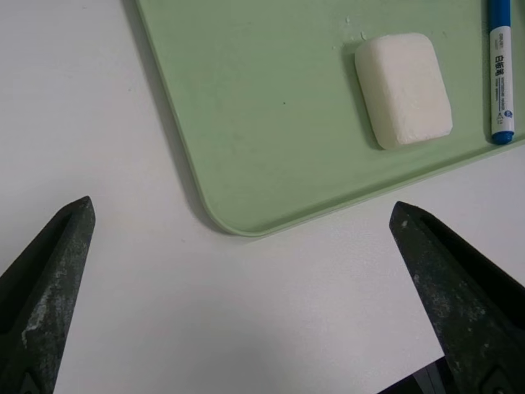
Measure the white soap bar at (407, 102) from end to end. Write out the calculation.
Physical size ~ 8.3 cm
Endpoints: (388, 35), (418, 141)
Size in the image = sqrt((418 - 388)**2 + (141 - 35)**2) = 110 px
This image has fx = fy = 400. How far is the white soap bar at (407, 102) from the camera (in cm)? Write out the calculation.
Depth = focal length * physical size / size in the image = 400 * 8.3 / 110 = 30.2 cm
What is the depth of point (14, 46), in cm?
24.4
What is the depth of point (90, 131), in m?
0.252
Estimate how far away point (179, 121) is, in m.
0.262
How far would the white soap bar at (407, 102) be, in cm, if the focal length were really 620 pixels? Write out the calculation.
Depth = focal length * physical size / size in the image = 620 * 8.3 / 110 = 46.8 cm
